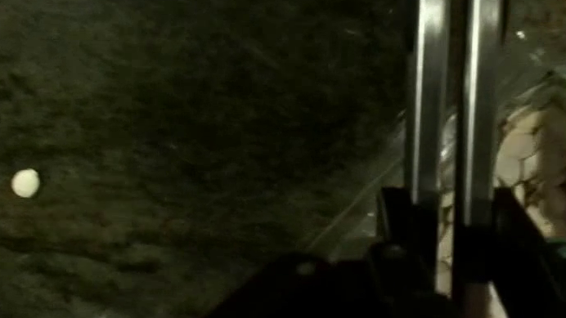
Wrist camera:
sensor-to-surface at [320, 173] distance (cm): 30.5
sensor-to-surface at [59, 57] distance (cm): 31.1
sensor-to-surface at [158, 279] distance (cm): 34.1
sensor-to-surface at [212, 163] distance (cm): 31.4
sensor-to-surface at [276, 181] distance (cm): 31.0
